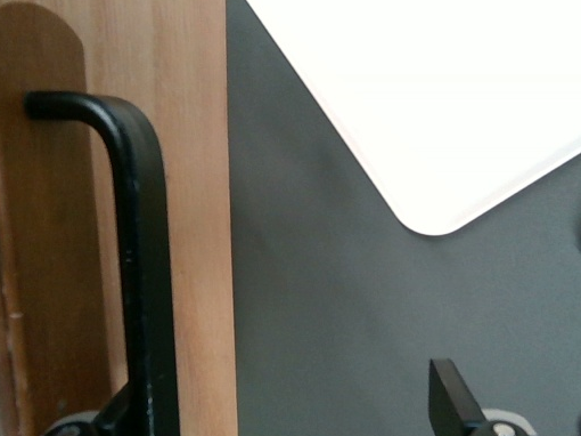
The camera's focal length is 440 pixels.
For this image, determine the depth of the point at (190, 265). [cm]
approximately 20.3 cm
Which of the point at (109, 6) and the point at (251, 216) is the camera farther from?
the point at (251, 216)
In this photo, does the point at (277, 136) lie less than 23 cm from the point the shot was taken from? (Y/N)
N
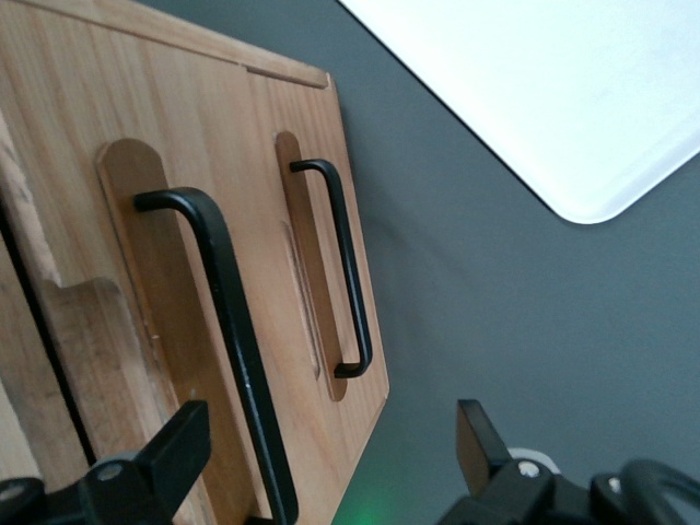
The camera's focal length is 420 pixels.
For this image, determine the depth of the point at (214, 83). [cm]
approximately 22.7 cm
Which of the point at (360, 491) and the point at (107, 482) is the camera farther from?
the point at (360, 491)
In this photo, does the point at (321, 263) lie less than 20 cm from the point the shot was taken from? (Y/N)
N
